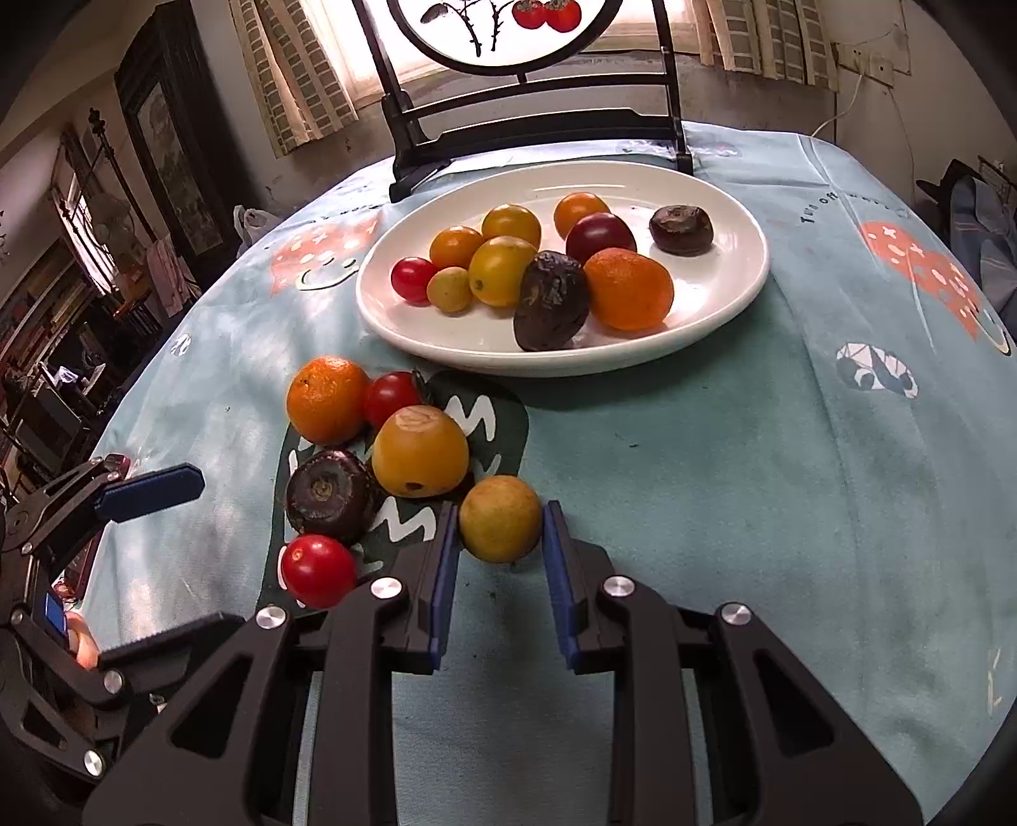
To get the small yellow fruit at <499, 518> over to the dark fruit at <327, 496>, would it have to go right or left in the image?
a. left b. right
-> a
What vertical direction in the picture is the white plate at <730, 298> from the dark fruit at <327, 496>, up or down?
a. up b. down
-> a
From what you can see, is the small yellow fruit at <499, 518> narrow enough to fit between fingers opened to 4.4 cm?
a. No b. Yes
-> b
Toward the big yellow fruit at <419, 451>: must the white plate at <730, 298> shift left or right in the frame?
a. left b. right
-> a
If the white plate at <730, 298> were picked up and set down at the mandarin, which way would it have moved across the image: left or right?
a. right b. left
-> b
